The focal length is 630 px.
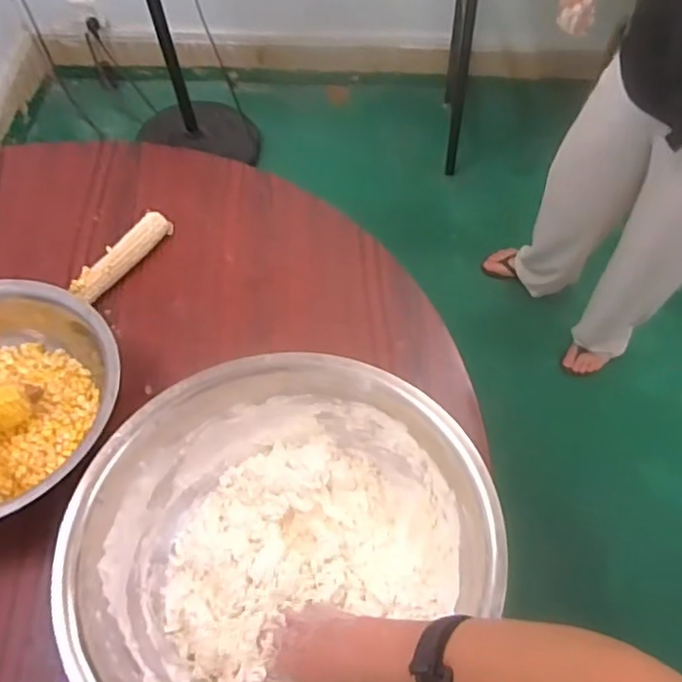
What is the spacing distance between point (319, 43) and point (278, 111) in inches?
10.27

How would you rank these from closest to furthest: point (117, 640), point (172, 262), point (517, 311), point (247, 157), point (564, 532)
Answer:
point (117, 640), point (172, 262), point (564, 532), point (517, 311), point (247, 157)

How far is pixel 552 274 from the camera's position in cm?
165.5

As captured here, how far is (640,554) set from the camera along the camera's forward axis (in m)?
1.480

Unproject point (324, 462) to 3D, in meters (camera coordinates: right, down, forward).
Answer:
(-0.019, 0.145, 0.742)

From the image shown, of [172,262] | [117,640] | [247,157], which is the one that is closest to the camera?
[117,640]

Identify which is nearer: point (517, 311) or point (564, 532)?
point (564, 532)

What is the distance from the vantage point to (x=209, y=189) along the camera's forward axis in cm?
105.4

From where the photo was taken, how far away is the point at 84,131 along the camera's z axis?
2278 mm

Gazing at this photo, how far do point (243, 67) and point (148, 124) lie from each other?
0.379 m

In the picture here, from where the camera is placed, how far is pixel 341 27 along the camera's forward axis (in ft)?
7.341

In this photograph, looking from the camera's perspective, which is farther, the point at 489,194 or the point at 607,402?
the point at 489,194

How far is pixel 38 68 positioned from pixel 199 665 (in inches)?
88.21

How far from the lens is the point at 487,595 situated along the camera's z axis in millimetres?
574

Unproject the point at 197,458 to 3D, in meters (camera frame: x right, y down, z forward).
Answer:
(-0.167, 0.140, 0.745)

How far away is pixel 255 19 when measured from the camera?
2247mm

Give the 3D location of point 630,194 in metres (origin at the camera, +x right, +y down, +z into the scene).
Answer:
(0.590, -0.297, 1.278)

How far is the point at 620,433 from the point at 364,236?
3.338 feet

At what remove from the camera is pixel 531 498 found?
1.686m

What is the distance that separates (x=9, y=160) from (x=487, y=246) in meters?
1.278

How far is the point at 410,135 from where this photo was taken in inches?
85.26

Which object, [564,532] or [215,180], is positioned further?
[564,532]

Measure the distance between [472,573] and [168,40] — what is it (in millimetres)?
1706
